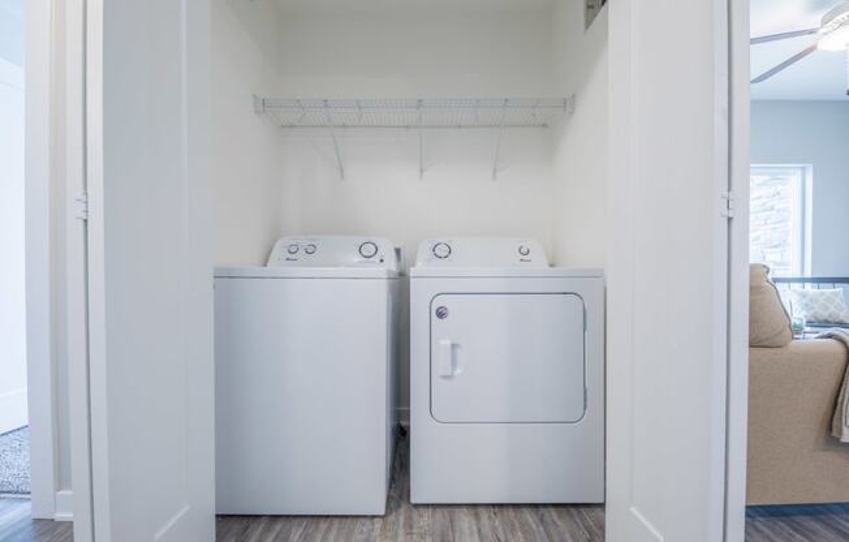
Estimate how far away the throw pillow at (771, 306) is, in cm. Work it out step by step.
Edges: (765, 265), (764, 347)
True size ≈ 27.7 cm
Size in pixels = sqrt((765 - 764)^2 + (347 - 265)^2) = 82 px
Focal length ≈ 420 px
Depth = focal length * true size / size in pixels = 420 * 27.7 / 82 = 141.9 cm
